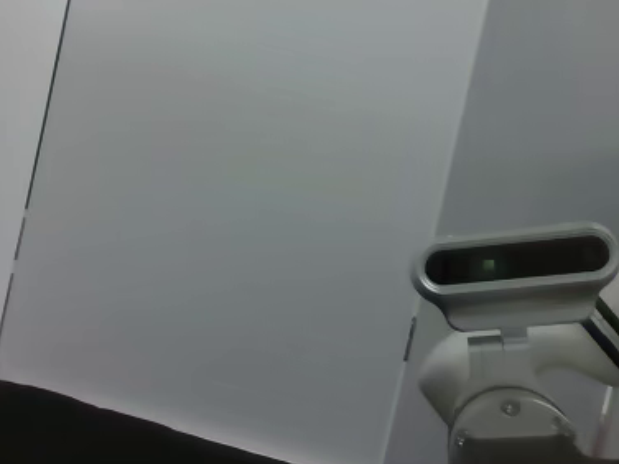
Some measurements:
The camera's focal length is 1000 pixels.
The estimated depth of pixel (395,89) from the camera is 0.940m.
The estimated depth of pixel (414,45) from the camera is 0.938m.
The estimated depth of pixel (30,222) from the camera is 0.954m.
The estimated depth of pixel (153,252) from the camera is 0.952m.
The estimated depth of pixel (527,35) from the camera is 0.965m.
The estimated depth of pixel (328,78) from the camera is 0.938m.
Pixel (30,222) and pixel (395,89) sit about 0.371m from each other.
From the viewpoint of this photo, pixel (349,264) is 0.950m away.
